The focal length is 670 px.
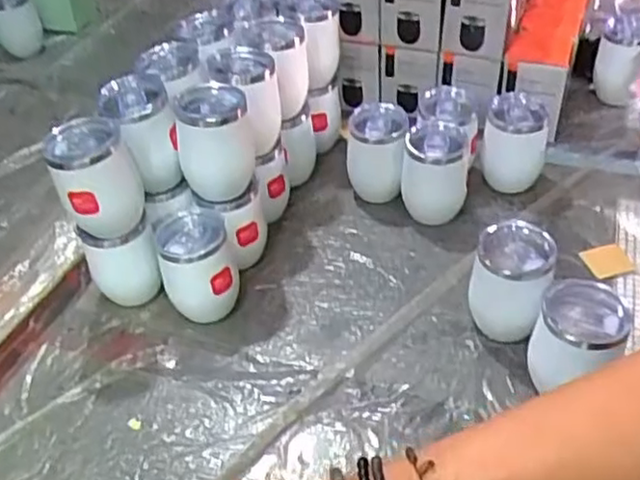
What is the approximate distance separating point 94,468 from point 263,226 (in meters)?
0.34

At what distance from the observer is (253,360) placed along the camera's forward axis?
2.506 ft

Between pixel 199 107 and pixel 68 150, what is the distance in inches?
5.70

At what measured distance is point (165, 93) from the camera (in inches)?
31.29

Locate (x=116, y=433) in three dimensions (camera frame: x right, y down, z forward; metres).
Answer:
(-0.214, 0.203, 0.707)

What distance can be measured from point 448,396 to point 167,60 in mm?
523

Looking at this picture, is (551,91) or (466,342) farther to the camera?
(551,91)

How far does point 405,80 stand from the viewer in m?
1.07

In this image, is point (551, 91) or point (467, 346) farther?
point (551, 91)

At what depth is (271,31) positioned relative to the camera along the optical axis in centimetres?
89.6

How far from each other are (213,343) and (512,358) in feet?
1.11

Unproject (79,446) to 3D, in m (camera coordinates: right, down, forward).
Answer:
(-0.250, 0.215, 0.700)

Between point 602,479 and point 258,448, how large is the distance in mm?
367

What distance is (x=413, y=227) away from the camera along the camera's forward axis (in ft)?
3.01

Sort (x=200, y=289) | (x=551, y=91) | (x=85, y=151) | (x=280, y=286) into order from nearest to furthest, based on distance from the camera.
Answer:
(x=85, y=151) → (x=200, y=289) → (x=280, y=286) → (x=551, y=91)

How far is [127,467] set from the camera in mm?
675

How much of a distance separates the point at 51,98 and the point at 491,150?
845mm

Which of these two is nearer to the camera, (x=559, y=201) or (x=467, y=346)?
(x=467, y=346)

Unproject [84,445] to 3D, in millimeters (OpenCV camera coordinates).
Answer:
(-246, 214, 701)

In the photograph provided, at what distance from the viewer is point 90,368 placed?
2.552 ft

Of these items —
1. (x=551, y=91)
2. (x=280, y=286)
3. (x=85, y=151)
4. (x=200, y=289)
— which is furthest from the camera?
(x=551, y=91)

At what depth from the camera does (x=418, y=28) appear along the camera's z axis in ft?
3.24

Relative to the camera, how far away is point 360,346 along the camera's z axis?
760 millimetres
